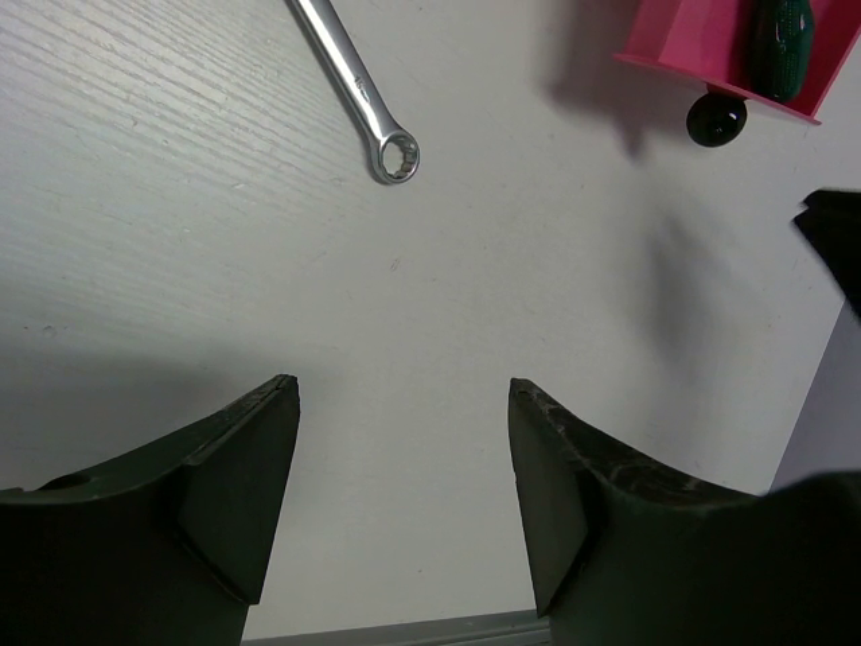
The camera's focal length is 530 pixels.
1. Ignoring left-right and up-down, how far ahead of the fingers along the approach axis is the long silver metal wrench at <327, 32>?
5.5 inches
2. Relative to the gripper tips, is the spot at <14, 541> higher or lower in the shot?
Lower
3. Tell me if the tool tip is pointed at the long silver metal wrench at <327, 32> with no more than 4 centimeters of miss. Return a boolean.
False
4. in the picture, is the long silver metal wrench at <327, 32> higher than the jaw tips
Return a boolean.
True
